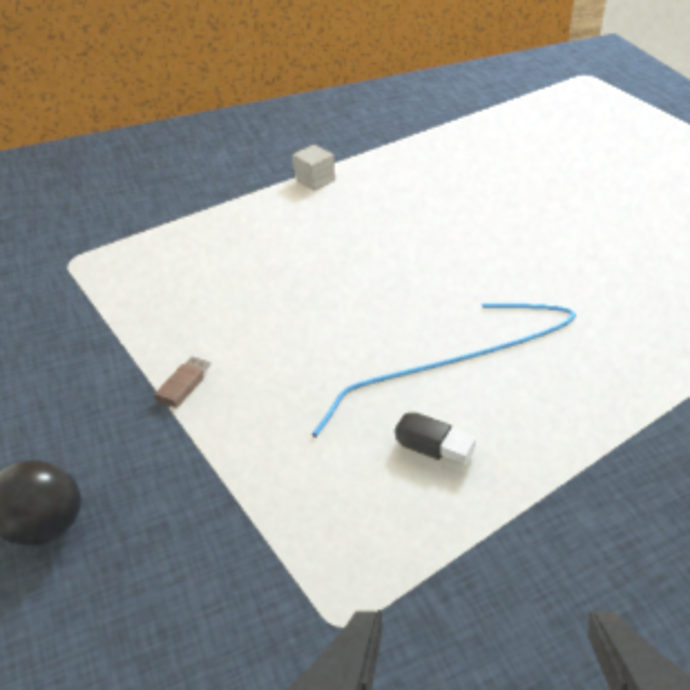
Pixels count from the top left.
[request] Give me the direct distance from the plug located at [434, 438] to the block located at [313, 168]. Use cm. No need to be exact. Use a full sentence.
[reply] The plug located at [434, 438] and the block located at [313, 168] sit about 30 cm from each other.
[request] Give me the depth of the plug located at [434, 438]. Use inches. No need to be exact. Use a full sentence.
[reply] Looking through the camera, the plug located at [434, 438] is about 16 in away.
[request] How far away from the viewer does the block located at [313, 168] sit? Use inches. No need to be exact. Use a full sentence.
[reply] The range from the camera to the block located at [313, 168] is 24 in.
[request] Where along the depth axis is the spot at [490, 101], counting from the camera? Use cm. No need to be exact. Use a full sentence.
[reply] The camera is separated from the spot at [490, 101] by 73 cm.
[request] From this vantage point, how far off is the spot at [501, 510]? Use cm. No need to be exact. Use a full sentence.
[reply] The range from the camera to the spot at [501, 510] is 37 cm.
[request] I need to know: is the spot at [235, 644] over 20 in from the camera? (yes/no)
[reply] No.
